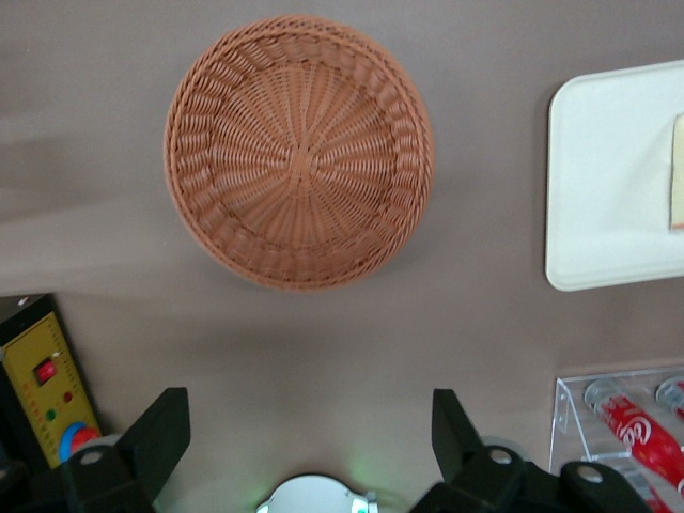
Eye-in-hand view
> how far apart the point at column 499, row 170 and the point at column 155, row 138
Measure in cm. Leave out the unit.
42
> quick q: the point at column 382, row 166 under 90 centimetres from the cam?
yep
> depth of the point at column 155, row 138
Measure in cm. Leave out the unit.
49
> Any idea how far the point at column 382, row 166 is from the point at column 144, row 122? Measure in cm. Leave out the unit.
28
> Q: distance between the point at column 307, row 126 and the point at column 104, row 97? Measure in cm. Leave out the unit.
24
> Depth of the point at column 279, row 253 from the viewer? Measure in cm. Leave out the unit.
52
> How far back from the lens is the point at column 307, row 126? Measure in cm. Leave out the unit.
47
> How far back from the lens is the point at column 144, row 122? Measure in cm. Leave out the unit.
48
